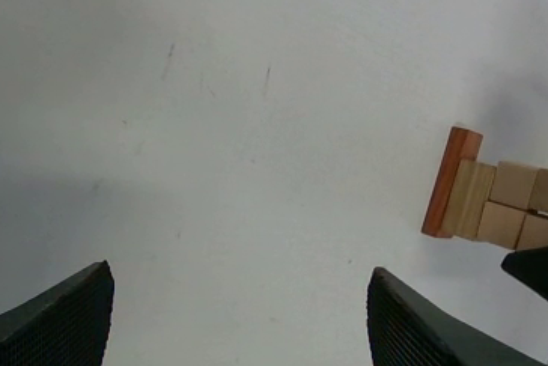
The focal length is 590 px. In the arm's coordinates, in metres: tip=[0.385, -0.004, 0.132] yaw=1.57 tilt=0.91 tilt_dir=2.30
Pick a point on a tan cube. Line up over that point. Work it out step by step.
Tan cube: at (503, 223)
Going straight down, the gripper lands at: (29, 175)
Gap right in the picture ≈ 0.322 m
Gap up in the picture ≈ -0.087 m
Picture right, in the arm's axes = (cos(yaw), sin(yaw)) = (cos(1.57), sin(1.57)) = (0.001, 1.000)
Picture up, in the arm's axes = (-sin(yaw), cos(yaw)) = (-1.000, 0.001)
Move = gap right · picture right + gap up · picture up = 0.322 · (0.001, 1.000) + (-0.087) · (-1.000, 0.001) = (0.087, 0.322) m
Goal = tip + move = (0.385, -0.004) + (0.087, 0.322) = (0.472, 0.318) m
Length of the move = √(0.087² + 0.322²) = 0.334 m
Lined up before the move (within 0.02 m)? 0.334 ≥ 0.02, so no
